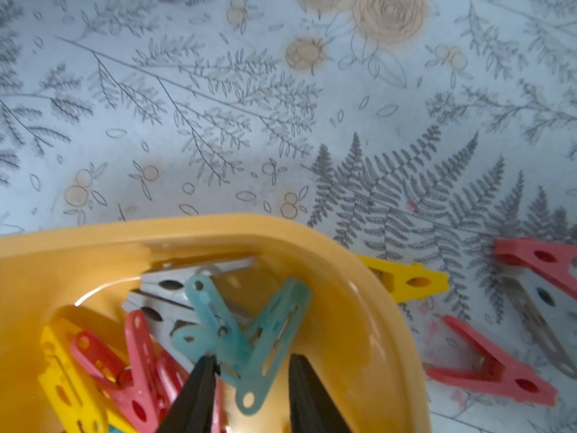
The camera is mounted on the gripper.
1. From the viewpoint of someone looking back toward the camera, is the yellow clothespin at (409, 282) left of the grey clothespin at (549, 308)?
no
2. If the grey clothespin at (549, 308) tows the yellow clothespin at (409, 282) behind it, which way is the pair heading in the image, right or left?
right
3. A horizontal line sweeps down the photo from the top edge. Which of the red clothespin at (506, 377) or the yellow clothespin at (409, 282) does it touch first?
the yellow clothespin
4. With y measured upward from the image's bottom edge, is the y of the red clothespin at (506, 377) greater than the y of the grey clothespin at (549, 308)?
no
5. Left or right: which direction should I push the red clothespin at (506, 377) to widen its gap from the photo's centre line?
right
